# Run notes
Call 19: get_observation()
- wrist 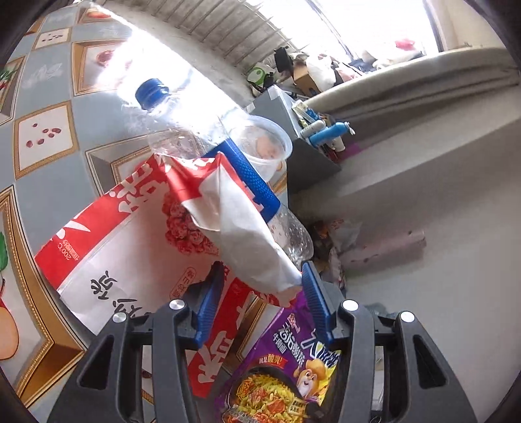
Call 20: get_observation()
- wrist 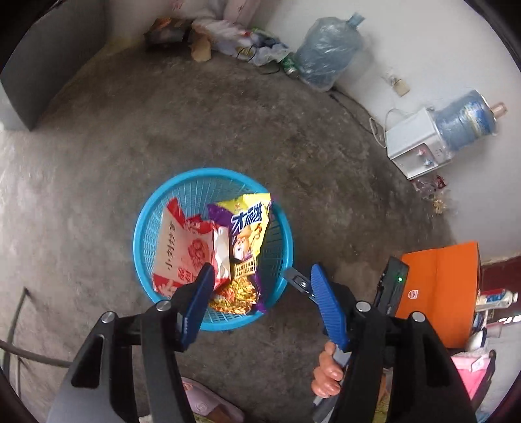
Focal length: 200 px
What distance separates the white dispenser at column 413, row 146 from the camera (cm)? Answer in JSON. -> {"value_cm": 80.5}
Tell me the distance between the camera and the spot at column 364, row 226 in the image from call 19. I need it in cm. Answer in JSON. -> {"value_cm": 150.4}
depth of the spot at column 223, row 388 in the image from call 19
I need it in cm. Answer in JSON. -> {"value_cm": 14.6}
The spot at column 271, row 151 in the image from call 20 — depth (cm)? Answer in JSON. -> {"value_cm": 62.8}
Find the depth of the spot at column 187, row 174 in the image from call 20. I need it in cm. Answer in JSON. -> {"value_cm": 31.2}
